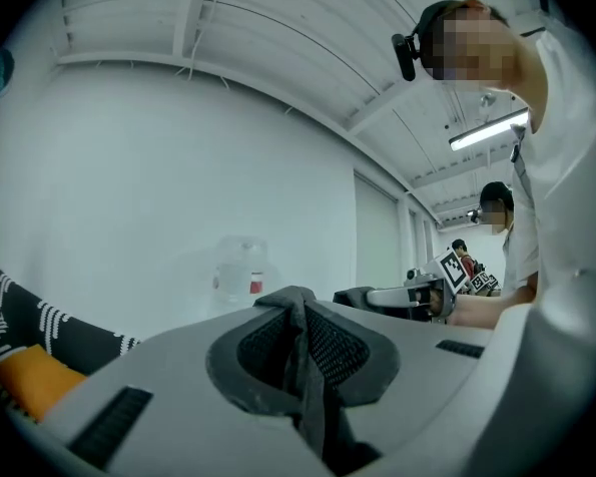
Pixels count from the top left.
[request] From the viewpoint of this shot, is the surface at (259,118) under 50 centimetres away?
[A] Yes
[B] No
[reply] B
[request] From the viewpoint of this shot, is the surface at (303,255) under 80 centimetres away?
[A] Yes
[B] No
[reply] B
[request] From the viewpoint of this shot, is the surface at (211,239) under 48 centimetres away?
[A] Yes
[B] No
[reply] B
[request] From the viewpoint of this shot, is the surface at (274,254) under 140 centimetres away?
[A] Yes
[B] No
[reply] A
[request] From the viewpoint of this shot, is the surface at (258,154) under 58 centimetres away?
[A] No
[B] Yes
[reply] A
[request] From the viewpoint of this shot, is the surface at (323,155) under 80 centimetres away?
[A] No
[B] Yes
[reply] A
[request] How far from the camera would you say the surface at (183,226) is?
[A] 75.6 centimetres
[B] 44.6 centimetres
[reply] A
